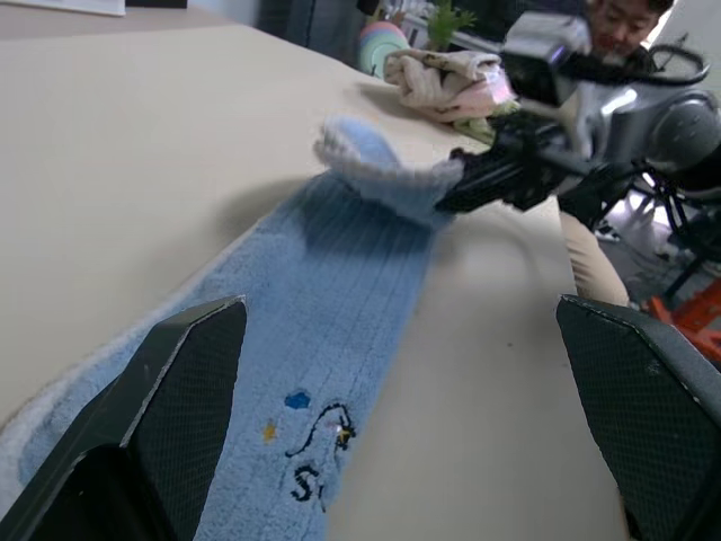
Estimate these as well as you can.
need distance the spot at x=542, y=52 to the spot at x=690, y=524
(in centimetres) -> 27.8
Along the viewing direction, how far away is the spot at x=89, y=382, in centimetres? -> 16.6
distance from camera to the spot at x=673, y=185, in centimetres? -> 38.3
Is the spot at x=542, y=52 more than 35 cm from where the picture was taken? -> no
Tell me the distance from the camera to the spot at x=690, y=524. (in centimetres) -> 6.1
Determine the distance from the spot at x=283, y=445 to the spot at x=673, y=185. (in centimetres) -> 39.8
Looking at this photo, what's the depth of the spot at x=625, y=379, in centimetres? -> 7.6
